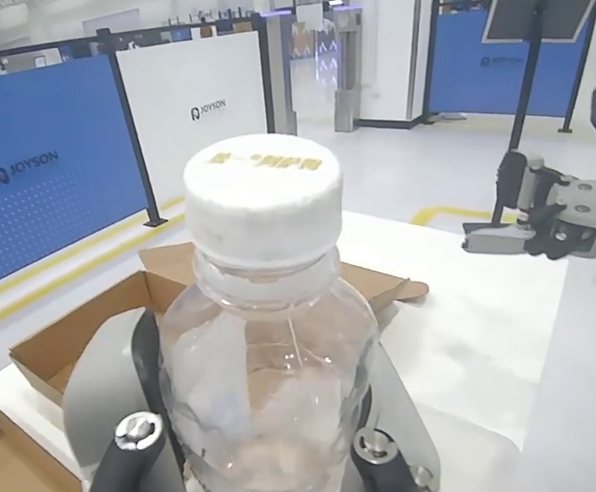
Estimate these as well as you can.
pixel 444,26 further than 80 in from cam Yes.
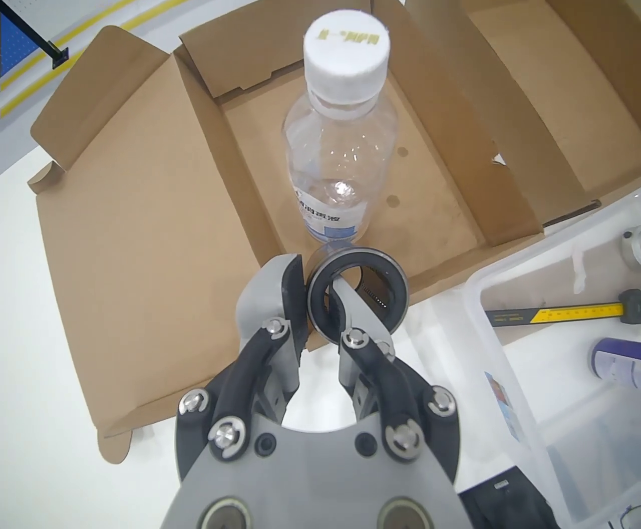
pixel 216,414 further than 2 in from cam Yes.
